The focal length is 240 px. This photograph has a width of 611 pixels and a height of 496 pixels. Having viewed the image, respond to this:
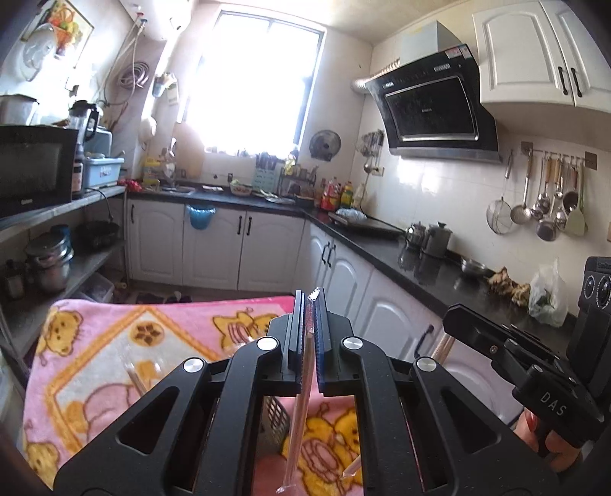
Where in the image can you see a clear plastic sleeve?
(302, 401)

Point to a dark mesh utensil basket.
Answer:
[273,427]

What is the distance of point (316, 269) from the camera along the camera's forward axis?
4.628 ft

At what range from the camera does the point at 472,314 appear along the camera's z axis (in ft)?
0.361

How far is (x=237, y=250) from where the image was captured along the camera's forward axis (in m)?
1.545

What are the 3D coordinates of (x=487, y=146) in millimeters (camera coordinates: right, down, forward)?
(864, -458, 790)

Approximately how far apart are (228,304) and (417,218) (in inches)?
48.48

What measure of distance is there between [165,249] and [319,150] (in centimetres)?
152.3

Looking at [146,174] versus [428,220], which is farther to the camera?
[146,174]

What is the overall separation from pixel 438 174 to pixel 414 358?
1.081 meters

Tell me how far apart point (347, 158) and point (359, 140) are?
0.722 ft

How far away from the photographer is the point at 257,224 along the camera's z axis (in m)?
1.531

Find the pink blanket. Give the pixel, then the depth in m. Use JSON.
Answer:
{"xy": [115, 343], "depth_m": 0.364}

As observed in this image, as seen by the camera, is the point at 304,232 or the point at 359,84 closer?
the point at 304,232

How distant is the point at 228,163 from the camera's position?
1868 mm

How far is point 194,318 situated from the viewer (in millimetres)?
557

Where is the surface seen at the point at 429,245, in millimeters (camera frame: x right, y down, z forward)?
(634, 11, 1082)

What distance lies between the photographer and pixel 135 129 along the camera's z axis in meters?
1.256

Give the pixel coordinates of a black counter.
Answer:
[420,263]

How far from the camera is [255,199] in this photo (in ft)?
5.467

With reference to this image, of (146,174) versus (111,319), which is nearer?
(111,319)
